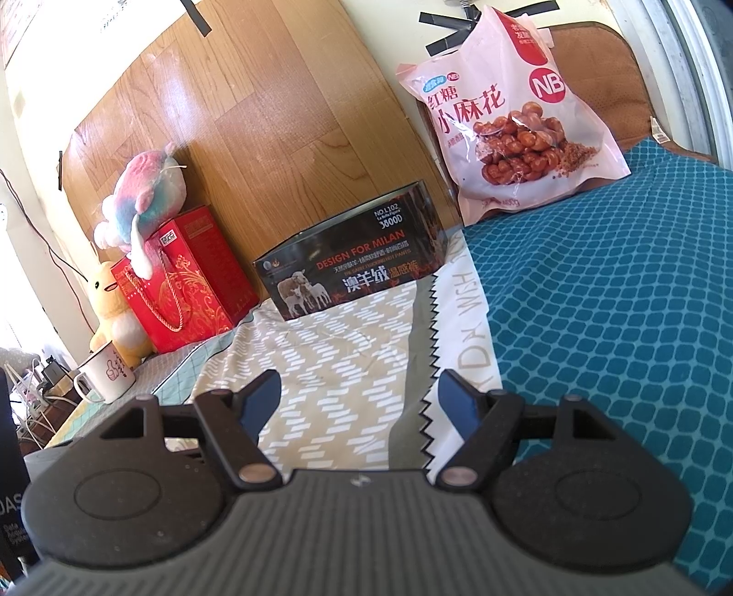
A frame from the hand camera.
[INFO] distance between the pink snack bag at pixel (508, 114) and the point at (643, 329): 26.7 centimetres
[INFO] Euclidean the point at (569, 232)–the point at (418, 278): 15.3 centimetres
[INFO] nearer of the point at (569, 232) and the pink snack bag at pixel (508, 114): the point at (569, 232)
